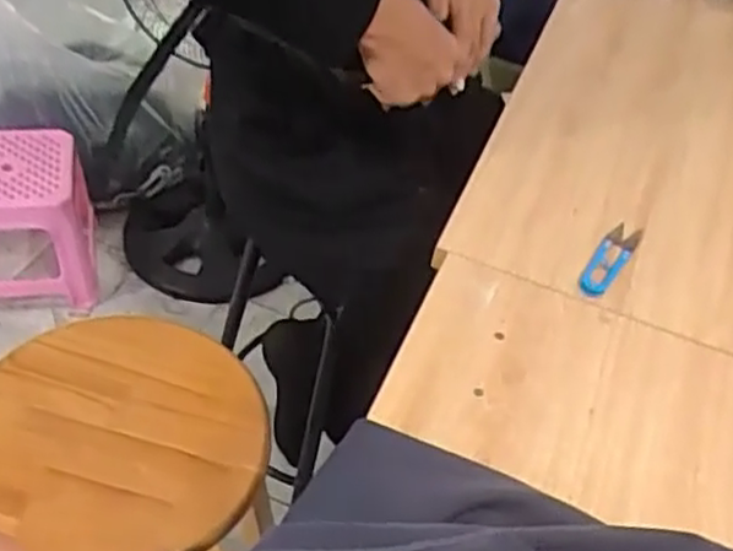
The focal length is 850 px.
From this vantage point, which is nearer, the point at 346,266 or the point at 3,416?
the point at 3,416

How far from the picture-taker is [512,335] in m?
0.72

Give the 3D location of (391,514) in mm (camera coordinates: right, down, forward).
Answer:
(16, 156, 552)

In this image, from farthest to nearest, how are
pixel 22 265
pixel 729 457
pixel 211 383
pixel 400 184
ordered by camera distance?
pixel 22 265 > pixel 400 184 > pixel 211 383 > pixel 729 457

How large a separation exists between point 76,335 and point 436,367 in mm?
376

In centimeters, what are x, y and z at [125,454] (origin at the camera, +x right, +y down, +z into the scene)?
(-21.8, 16.2, 76.0)

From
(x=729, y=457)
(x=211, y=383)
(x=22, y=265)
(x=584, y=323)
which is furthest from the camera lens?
(x=22, y=265)

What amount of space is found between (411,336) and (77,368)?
334 millimetres

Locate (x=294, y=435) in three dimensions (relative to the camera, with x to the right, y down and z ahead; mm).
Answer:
(-106, 236, 1252)

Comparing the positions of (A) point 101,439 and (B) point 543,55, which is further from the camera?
(B) point 543,55

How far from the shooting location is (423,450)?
607 millimetres

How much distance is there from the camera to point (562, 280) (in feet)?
2.52

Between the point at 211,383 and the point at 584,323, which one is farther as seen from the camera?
the point at 211,383

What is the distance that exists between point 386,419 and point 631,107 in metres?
0.52

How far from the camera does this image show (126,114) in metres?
1.64

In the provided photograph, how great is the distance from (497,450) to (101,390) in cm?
38.8

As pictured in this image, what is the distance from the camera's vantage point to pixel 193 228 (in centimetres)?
169.4

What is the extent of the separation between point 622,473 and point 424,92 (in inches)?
16.17

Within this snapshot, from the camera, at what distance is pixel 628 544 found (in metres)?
0.56

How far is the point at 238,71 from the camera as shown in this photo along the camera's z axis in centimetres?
101.5

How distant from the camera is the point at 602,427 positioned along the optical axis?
66.1cm

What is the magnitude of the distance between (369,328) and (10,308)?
0.87 metres

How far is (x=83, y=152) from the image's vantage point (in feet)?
5.38
